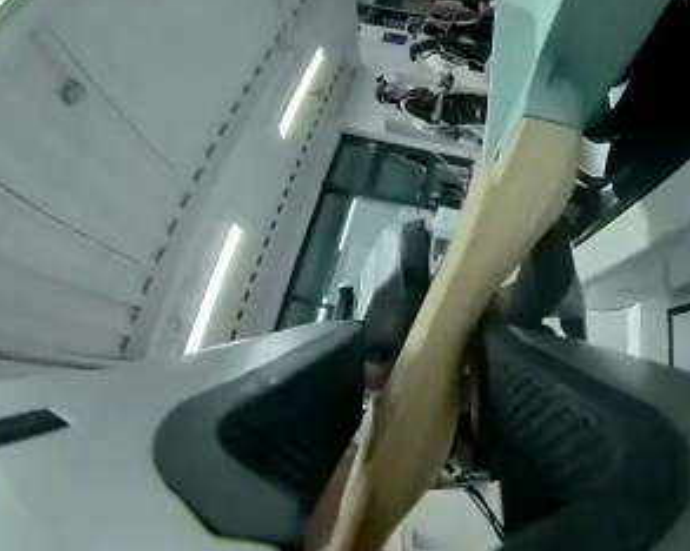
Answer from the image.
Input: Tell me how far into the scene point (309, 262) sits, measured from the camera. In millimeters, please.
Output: Approx. 4788 millimeters
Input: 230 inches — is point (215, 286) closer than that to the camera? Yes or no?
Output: Yes
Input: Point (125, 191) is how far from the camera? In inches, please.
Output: Approx. 89.3 inches
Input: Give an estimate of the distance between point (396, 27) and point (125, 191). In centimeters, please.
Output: Approx. 443.2 centimeters
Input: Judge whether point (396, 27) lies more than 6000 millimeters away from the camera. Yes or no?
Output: No
